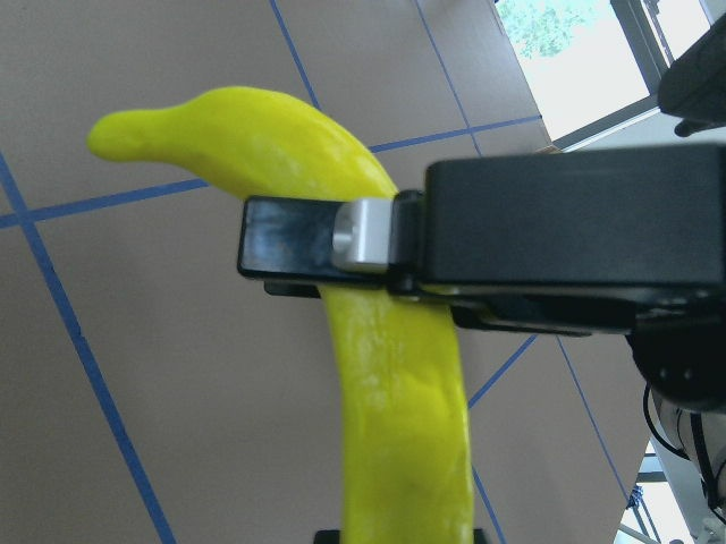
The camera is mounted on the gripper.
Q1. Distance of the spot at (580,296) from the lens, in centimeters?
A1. 11.3 cm

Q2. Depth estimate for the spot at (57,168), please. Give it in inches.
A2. 17.4 in

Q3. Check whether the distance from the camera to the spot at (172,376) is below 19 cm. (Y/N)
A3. N

